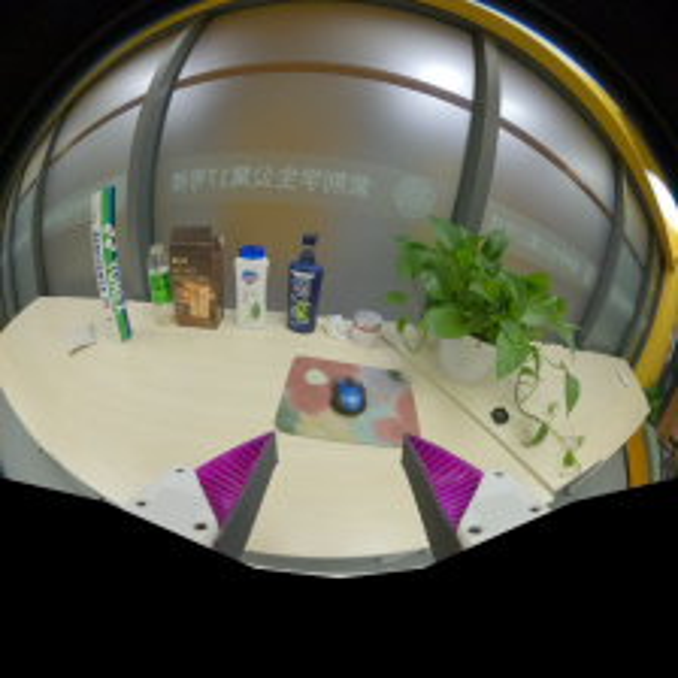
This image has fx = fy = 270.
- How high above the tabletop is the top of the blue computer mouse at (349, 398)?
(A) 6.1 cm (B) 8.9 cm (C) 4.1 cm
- C
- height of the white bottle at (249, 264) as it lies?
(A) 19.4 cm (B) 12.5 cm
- A
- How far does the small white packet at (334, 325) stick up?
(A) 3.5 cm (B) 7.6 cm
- A
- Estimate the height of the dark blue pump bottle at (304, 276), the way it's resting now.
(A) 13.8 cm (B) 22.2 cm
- B
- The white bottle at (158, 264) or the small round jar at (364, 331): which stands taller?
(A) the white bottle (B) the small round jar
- A
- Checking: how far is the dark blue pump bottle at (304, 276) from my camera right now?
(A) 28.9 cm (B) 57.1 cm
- B
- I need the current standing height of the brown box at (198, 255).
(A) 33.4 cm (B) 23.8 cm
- B
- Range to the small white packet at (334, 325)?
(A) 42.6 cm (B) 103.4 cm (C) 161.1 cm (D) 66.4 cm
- D
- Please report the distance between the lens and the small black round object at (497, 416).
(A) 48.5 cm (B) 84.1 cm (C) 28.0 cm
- A
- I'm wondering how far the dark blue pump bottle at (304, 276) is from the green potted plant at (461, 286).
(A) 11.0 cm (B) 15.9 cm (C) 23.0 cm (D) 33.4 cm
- D
